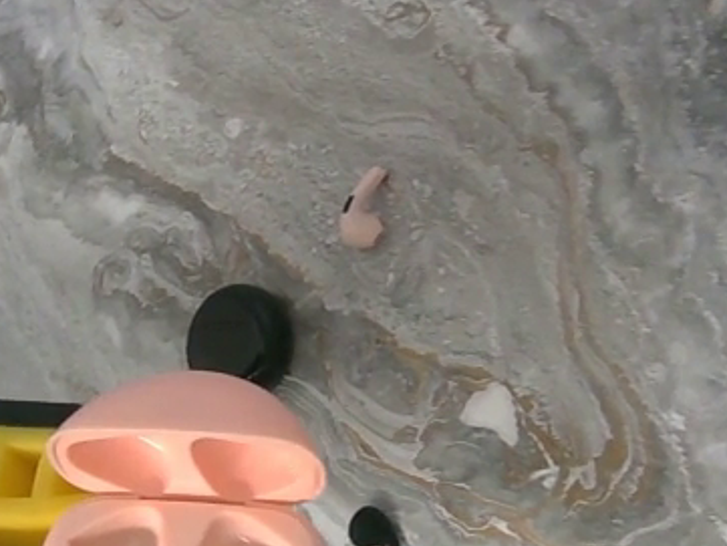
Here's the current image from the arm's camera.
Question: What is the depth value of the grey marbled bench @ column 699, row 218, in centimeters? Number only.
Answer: 24.7

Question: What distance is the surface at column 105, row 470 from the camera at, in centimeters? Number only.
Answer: 13.1

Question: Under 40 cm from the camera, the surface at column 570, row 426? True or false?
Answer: True

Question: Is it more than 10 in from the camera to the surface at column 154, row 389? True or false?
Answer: False

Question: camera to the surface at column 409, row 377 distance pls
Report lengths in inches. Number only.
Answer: 11.3

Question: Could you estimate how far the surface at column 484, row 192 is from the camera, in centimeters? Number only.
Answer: 28.7

